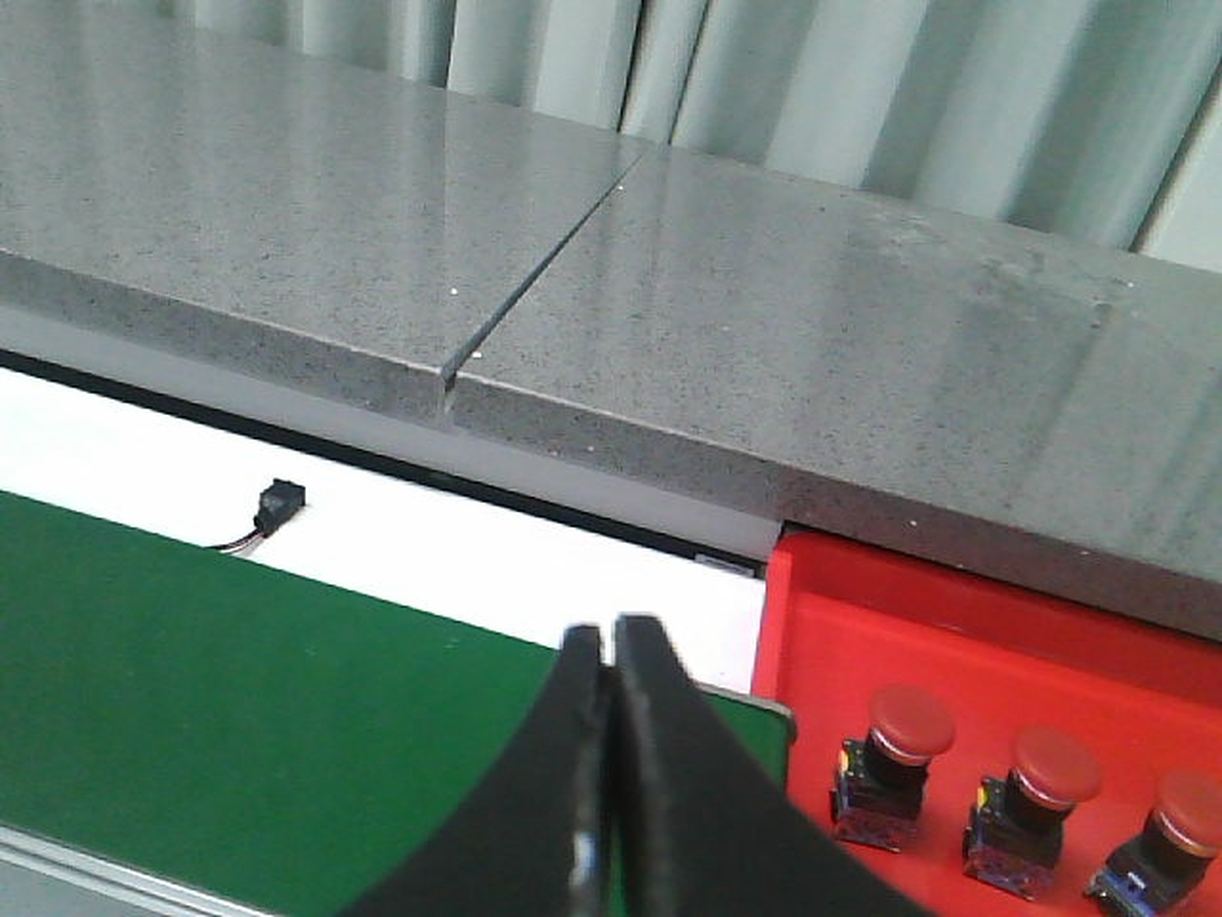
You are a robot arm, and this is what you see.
[request] the round red button cap at 909,717, width
Use cm.
[reply] 3.7 cm
[request] Looking at this photo, is the round red button cap at 909,717 or the red tray farther from where the picture was taken?
[reply] the red tray
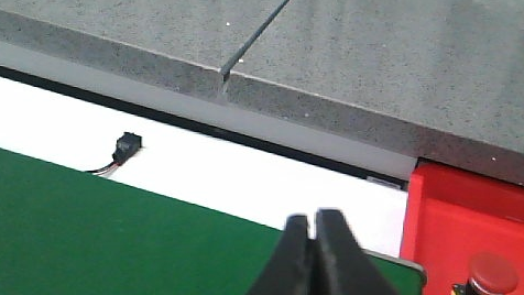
[request] Looking at this photo, is the round red button cap at 493,273 or the red tray farther from where the picture was taken?
[reply] the red tray
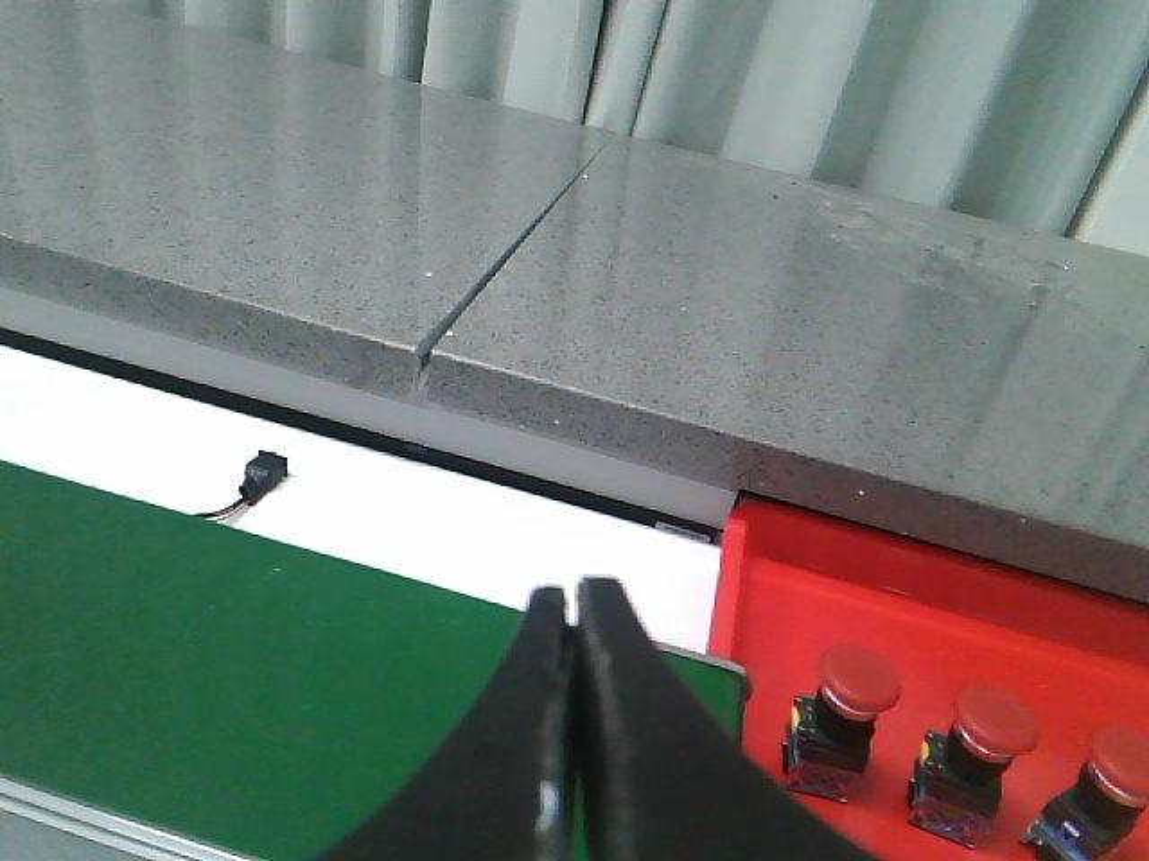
[request] Looking at this photo, is the red tray or the round red button cap at 991,716 farther from where the picture was taken?
[reply] the red tray
